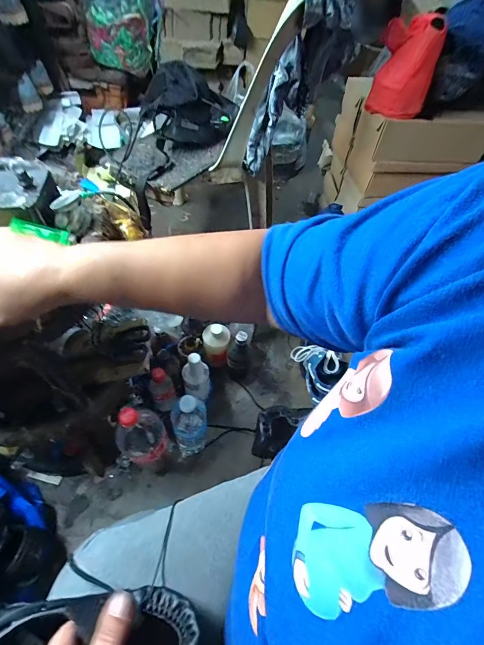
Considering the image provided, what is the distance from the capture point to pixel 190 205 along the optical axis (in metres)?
1.44

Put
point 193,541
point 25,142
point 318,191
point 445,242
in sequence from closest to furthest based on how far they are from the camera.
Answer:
point 445,242 < point 193,541 < point 25,142 < point 318,191

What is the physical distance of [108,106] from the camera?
1.48m

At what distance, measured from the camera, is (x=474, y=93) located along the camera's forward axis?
866 mm

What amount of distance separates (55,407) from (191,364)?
312 millimetres

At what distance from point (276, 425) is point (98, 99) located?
1.61 metres

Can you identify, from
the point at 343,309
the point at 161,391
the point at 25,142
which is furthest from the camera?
the point at 25,142

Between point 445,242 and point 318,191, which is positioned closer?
point 445,242

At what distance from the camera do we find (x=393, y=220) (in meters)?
0.20

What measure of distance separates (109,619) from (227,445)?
23.75 inches

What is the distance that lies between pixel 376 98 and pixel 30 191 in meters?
0.86

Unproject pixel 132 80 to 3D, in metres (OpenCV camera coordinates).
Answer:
(-0.497, -1.096, 1.473)

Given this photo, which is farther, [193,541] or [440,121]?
[440,121]

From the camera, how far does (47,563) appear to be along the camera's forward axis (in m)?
0.64

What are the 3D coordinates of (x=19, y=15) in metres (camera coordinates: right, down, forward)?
(-0.715, -0.985, 1.033)

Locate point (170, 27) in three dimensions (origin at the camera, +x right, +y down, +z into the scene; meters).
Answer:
(-0.299, -1.226, 1.357)

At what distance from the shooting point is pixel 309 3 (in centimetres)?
63.7

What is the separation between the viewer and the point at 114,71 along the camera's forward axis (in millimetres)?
1426

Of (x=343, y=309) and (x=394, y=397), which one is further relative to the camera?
(x=343, y=309)

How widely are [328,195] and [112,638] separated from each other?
1379 millimetres

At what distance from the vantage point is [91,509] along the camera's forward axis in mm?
742

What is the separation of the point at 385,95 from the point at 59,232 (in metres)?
0.86

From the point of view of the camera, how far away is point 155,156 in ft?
2.87
